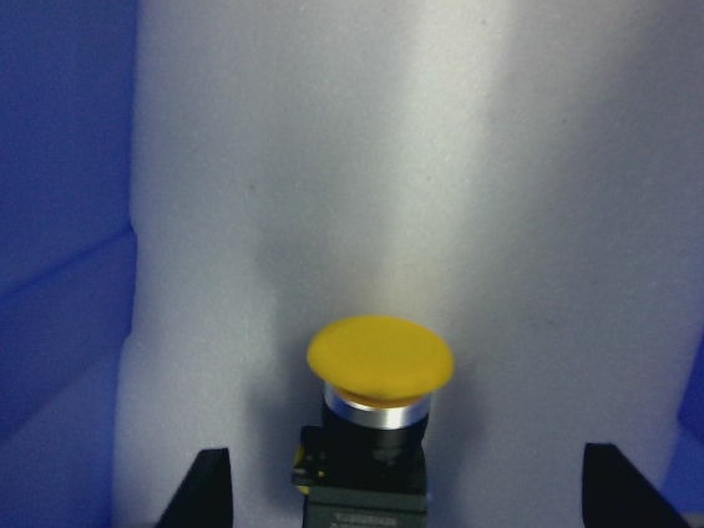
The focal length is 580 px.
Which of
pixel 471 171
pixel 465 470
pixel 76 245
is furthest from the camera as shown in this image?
pixel 465 470

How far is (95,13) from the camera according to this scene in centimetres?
13.3

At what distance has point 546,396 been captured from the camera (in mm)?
181

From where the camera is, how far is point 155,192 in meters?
0.17

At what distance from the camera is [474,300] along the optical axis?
0.17 metres

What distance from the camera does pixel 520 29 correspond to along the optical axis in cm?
15.4

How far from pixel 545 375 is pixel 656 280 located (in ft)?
0.14

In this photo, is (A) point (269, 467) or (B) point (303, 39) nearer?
(B) point (303, 39)

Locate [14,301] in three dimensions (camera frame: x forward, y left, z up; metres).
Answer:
(0.118, 0.068, -0.008)

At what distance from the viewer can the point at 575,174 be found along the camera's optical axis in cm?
16.3

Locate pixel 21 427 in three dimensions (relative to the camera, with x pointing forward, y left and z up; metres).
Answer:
(0.130, 0.073, -0.036)

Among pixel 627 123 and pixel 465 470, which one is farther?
pixel 465 470

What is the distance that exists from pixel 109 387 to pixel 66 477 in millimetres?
28

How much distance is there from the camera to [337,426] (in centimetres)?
15.5

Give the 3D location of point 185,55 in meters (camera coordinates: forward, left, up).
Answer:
(0.158, 0.046, 0.057)

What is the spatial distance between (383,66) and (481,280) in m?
0.07

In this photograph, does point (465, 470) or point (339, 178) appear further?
point (465, 470)

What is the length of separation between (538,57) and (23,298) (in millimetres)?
139

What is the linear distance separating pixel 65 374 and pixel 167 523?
51 millimetres

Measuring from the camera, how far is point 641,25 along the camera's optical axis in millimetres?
152

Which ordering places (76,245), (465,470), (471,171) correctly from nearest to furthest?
(76,245)
(471,171)
(465,470)

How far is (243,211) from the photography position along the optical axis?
0.17 m

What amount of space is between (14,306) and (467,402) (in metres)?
0.13
